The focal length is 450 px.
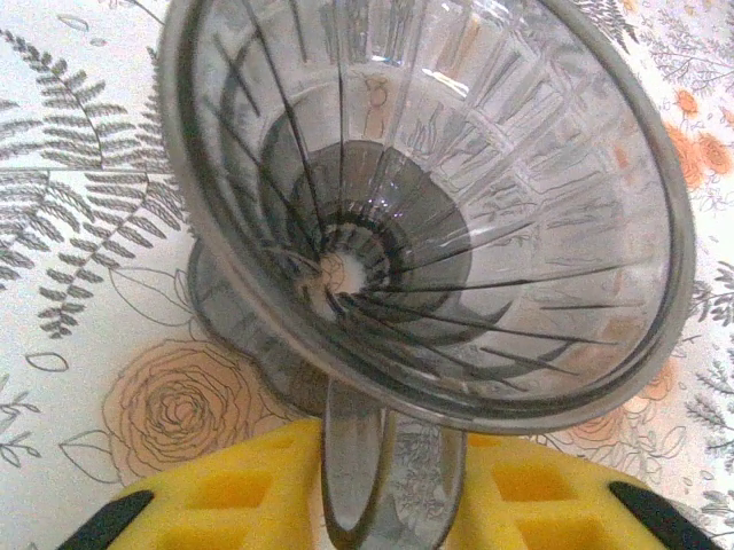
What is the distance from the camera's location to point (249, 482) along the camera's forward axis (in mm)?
71

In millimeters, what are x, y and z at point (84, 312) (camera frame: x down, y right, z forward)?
(10, -77, 119)

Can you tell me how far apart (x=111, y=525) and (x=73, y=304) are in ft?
0.267

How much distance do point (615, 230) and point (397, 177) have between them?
0.067m

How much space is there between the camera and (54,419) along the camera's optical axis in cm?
10.9

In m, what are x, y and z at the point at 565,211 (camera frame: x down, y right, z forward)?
(-0.017, 0.052, 0.119)

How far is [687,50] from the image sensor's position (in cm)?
31.5

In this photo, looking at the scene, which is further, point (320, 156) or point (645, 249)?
point (320, 156)

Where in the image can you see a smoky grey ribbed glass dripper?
[435,219]

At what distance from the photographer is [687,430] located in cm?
19.2

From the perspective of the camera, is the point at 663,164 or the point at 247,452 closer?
the point at 247,452

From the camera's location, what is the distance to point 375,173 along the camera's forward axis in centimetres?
14.4

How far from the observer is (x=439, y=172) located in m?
0.142

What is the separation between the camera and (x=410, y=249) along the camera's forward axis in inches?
5.95

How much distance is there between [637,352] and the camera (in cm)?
8.3

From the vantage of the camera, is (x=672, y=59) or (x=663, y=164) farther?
(x=672, y=59)

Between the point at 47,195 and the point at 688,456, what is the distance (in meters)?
0.255

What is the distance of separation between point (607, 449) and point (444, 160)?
0.421 ft
